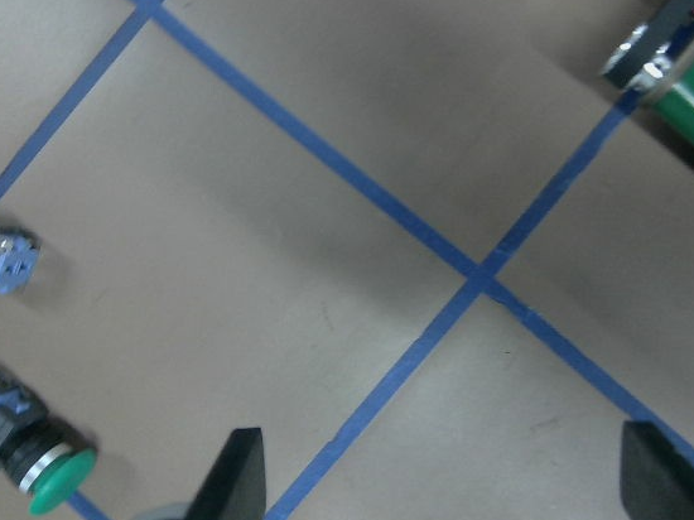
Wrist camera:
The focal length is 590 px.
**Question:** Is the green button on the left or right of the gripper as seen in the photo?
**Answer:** Left

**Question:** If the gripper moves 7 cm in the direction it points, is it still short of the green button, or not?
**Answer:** Yes

